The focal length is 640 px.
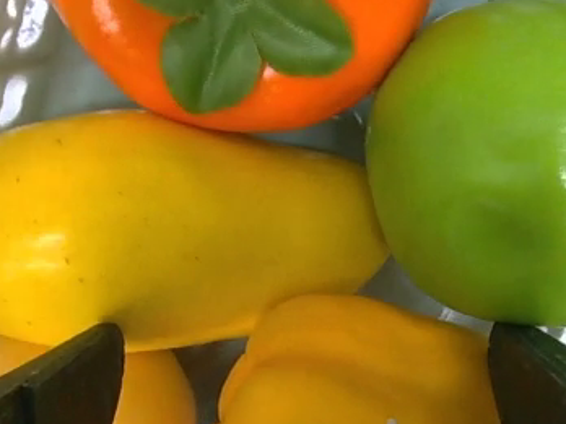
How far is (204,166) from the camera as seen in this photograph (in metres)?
0.149

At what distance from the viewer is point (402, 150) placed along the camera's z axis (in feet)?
0.425

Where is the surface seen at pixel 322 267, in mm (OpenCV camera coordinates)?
(10, 14, 156)

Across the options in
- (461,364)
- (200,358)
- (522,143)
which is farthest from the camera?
(200,358)

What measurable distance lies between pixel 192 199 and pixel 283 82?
3.4 centimetres

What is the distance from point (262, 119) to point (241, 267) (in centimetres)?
3.4

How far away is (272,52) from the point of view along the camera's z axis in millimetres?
129

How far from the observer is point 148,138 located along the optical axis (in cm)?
15.0

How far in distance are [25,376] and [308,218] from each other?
0.071 meters

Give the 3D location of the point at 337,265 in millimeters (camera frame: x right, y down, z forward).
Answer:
(14, 13, 157)

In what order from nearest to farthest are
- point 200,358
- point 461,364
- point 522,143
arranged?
point 522,143, point 461,364, point 200,358

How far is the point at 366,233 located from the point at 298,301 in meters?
0.024

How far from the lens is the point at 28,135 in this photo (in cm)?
15.1

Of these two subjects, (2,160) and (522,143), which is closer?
(522,143)

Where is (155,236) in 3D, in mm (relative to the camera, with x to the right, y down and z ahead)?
(-28, 6, 145)

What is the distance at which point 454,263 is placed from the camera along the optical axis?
0.127 meters

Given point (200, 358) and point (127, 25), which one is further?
point (200, 358)

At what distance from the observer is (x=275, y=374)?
0.444 ft

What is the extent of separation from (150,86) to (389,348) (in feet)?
0.251

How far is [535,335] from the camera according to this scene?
122 millimetres

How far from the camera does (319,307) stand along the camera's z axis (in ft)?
0.487

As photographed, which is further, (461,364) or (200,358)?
(200,358)

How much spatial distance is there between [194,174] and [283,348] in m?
0.044
